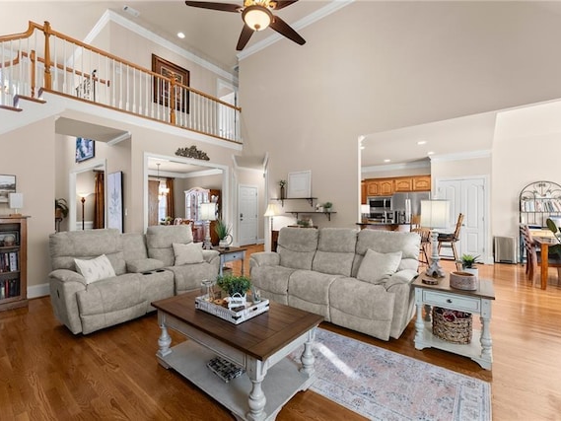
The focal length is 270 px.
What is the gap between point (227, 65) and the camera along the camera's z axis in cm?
791

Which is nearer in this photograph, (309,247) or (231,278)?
(231,278)

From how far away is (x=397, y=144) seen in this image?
18.3 ft

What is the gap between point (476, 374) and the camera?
2.06 m

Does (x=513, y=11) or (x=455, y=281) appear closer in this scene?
(x=455, y=281)

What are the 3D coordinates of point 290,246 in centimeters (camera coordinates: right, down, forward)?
(14, 53, 387)

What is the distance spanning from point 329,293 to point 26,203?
438cm

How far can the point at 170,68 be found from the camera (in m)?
6.87

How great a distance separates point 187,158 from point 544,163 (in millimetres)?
7786

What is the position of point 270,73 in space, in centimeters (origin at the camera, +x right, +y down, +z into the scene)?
(-24, -329, 639)

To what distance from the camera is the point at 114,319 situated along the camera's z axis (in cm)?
282

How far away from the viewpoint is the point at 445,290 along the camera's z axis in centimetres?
228

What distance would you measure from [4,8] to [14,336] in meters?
6.45

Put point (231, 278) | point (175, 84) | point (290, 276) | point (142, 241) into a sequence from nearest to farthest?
point (231, 278) → point (290, 276) → point (142, 241) → point (175, 84)

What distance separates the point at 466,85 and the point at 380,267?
3128mm

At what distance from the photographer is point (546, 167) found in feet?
19.0

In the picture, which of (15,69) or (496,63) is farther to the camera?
(15,69)

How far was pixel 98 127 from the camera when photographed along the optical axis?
4616mm

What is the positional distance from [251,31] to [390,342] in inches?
154

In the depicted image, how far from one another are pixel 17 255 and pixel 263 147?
4803mm

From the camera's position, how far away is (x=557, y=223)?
550cm

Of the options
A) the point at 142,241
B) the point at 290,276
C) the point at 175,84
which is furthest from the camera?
the point at 175,84

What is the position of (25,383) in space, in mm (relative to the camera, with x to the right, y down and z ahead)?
(-1889, 1277, 1972)
